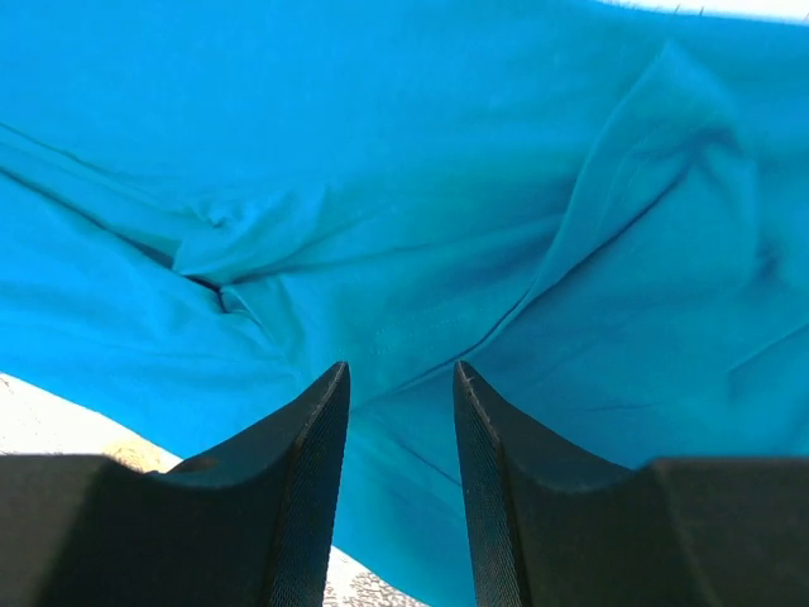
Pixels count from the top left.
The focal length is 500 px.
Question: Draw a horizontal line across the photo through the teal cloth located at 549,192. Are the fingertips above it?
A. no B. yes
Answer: A

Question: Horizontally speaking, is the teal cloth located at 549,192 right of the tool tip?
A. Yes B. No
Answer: A

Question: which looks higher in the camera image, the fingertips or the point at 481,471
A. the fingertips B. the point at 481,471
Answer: A

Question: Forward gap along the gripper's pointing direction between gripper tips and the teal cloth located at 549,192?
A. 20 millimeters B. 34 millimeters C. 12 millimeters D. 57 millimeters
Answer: D

